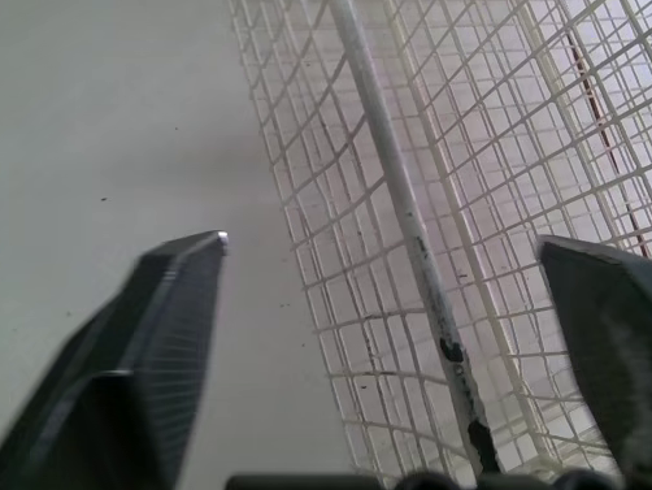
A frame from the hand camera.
- Please tell me the depth of pixel (405, 34) as seen from the camera.
- approximately 0.213 m
- Tell me the distance from the viewpoint to pixel (177, 268).
- approximately 0.077 m
- Which one is more distant from the lens: pixel (460, 154) or pixel (457, 372)?
- pixel (460, 154)
- How far away from the viewer does pixel (169, 115) sit?
- approximately 0.176 m
